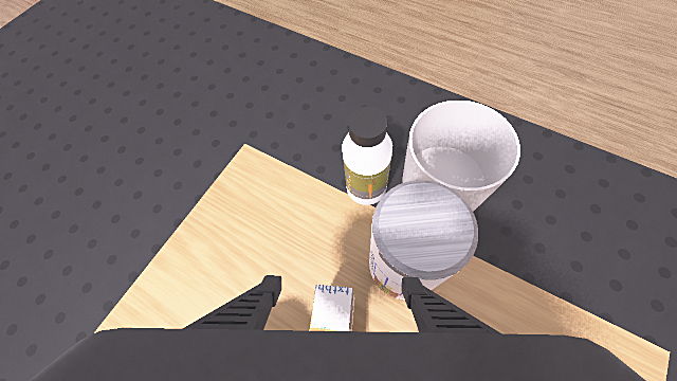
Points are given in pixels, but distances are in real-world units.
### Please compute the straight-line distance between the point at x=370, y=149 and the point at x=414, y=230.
8 cm

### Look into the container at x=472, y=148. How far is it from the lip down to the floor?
7 cm

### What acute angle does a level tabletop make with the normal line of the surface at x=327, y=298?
90°

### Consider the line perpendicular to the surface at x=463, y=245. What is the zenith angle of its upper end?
1°

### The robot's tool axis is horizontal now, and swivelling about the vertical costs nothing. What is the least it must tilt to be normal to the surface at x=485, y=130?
2°

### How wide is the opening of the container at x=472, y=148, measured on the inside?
9 cm

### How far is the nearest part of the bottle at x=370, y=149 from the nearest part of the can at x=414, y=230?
4 cm

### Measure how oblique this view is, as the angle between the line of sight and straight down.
25°

